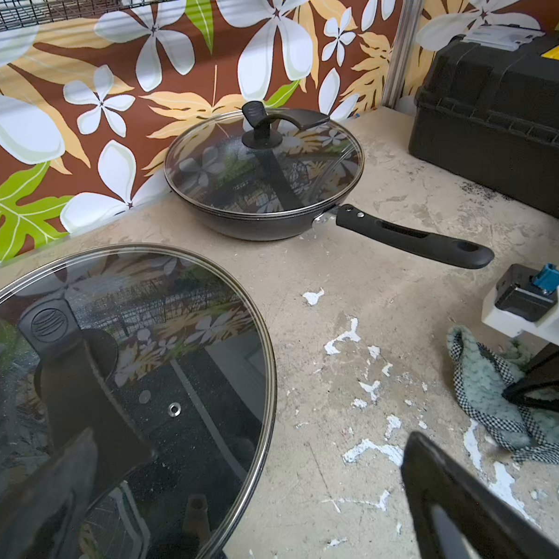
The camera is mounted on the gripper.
### To get the pan handle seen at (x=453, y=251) farther from the gripper, should someone slide it left or right in the camera image?
Right

### Which image direction, left or right, takes a centred tool toward the cloth seen at (x=542, y=435)?
Right

### If an object at the centre and the pan handle were listed from left to right, would the pan handle be listed before or after the centre object?
After

### If I pad the canvas so the cloth seen at (x=542, y=435) ends up centred, which side needs no padding, left or right?
Left

